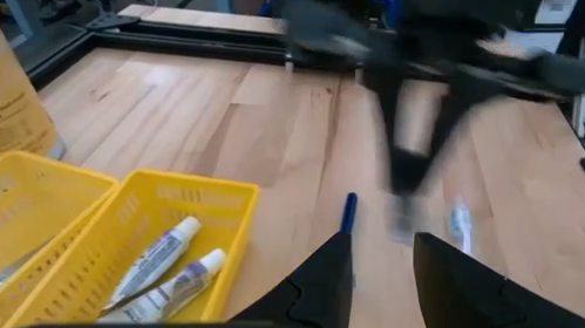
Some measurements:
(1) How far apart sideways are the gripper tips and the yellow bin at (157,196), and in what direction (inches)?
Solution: Looks like 7.1 inches to the left.
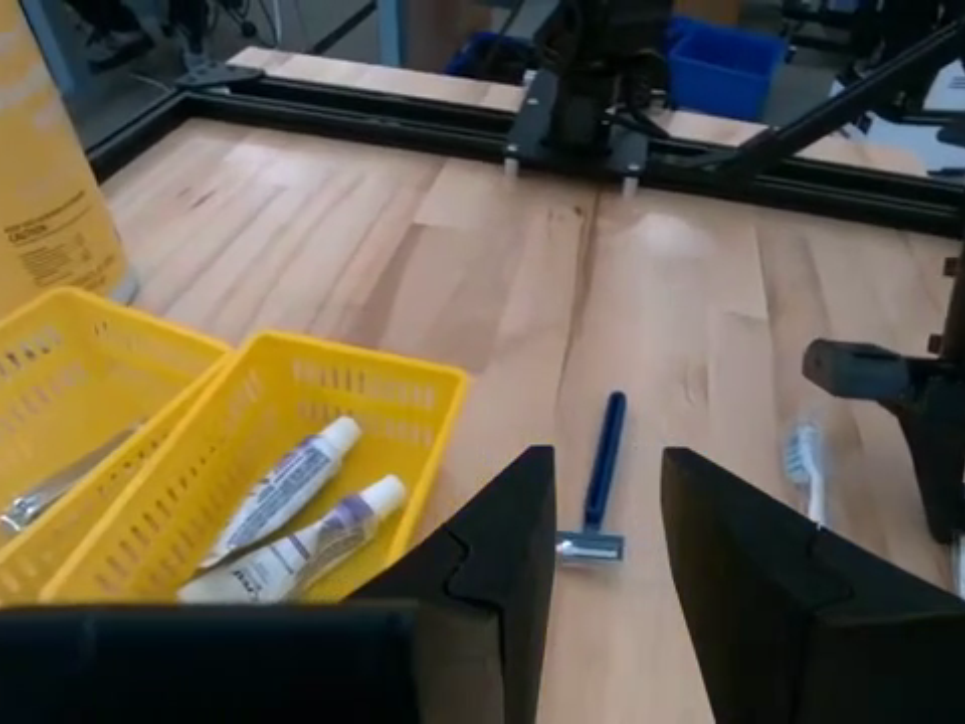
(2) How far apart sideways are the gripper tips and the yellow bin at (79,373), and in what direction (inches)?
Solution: Looks like 10.5 inches to the left.
